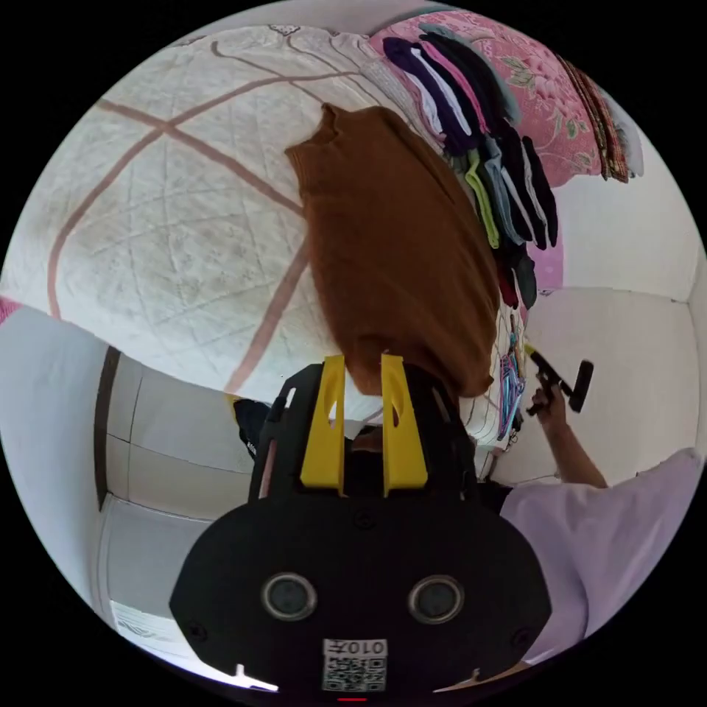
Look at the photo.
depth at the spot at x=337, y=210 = 187 mm
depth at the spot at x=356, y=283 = 205 mm
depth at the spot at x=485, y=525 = 42 mm
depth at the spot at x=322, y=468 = 65 mm
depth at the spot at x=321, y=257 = 188 mm
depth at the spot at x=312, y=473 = 63 mm
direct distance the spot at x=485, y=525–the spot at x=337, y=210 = 261 mm
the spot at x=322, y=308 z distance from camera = 199 mm
